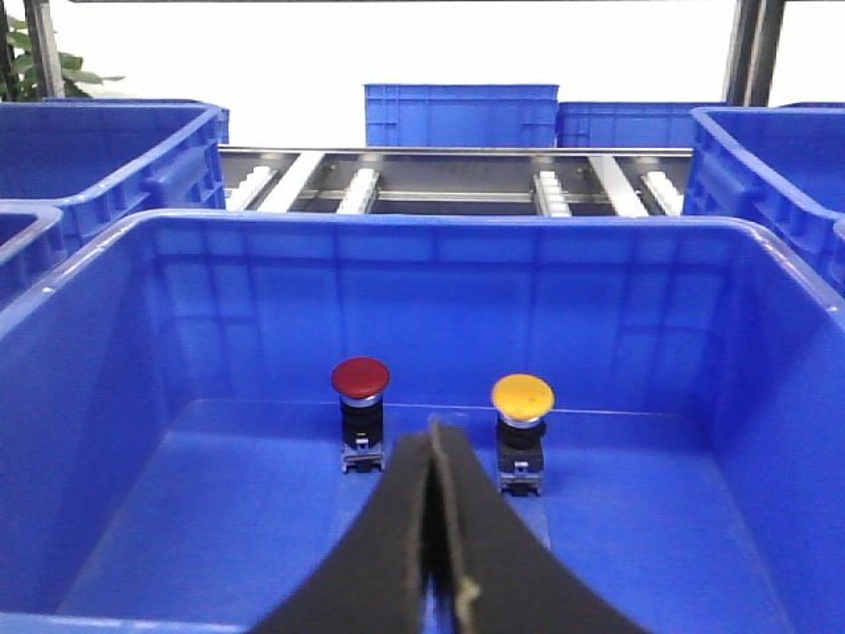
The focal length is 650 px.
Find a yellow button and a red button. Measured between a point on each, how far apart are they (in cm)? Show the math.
Yellow button: pixel (523, 396), depth ≈ 41.0 cm
Red button: pixel (359, 377), depth ≈ 43.0 cm
Difference in the image plane ≈ 10.6 cm
Depth difference = 43.0 - 41.0 = 2.0 cm
Distance = √(difference in the image plane² + depth difference²) = √(10.6² + 2.0²) = 10.8 cm
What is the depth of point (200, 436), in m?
0.489
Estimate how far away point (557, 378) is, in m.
0.494
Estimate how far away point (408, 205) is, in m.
1.119
